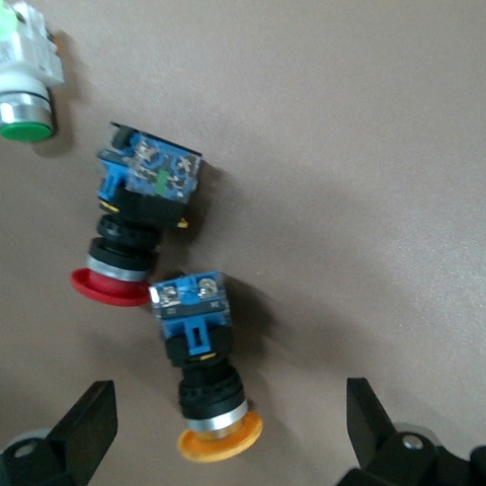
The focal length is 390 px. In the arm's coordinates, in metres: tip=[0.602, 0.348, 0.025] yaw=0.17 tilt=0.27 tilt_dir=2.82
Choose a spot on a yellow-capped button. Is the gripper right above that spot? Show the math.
Yellow-capped button: pixel (201, 379)
Going straight down, the gripper lands at: (234, 384)
Offset right in the picture ≈ -0.012 m
Offset up in the picture ≈ 0.003 m
Picture right, in the arm's axes = (cos(yaw), sin(yaw)) = (cos(0.17), sin(0.17)) = (0.986, 0.169)
Picture up, in the arm's axes = (-sin(yaw), cos(yaw)) = (-0.169, 0.986)
Move = offset right * picture right + offset up * picture up = -0.012 * (0.986, 0.169) + 0.003 * (-0.169, 0.986) = (-0.012, 0.001) m
Goal = tip + move = (0.602, 0.348) + (-0.012, 0.001) = (0.590, 0.349) m
Distance to move = sqrt((-0.012)^2 + 0.001^2) = 0.012 m
Lined up (within 0.02 m)? 0.012 < 0.02, so yes
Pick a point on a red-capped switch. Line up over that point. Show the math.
Red-capped switch: pixel (133, 218)
Going straight down, the gripper lands at: (234, 384)
Offset right in the picture ≈ -0.041 m
Offset up in the picture ≈ 0.071 m
Picture right, in the arm's axes = (cos(yaw), sin(yaw)) = (cos(0.17), sin(0.17)) = (0.986, 0.169)
Picture up, in the arm's axes = (-sin(yaw), cos(yaw)) = (-0.169, 0.986)
Move = offset right * picture right + offset up * picture up = -0.041 * (0.986, 0.169) + 0.071 * (-0.169, 0.986) = (-0.052, 0.063) m
Goal = tip + move = (0.602, 0.348) + (-0.052, 0.063) = (0.550, 0.411) m
Distance to move = sqrt((-0.052)^2 + 0.063^2) = 0.082 m
Already lined up (within 0.02 m)? 0.082 >= 0.02, so no
